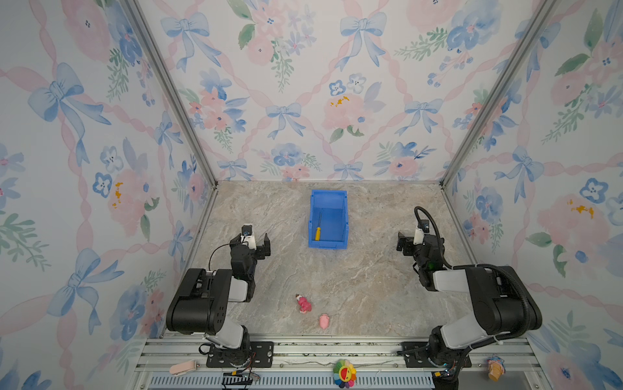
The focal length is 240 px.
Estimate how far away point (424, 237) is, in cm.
76.2
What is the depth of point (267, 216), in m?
1.097
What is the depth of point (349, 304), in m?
0.855
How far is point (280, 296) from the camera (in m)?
0.874
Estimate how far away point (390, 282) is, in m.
0.902
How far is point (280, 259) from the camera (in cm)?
96.2
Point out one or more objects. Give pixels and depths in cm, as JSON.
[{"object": "small pink toy", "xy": [324, 320], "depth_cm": 80.5}, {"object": "pink red toy figure", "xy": [305, 306], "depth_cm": 81.9}]
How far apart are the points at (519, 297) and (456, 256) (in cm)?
56.1
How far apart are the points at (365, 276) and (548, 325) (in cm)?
54.1
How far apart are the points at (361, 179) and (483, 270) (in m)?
0.806
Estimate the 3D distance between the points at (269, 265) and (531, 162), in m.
0.959
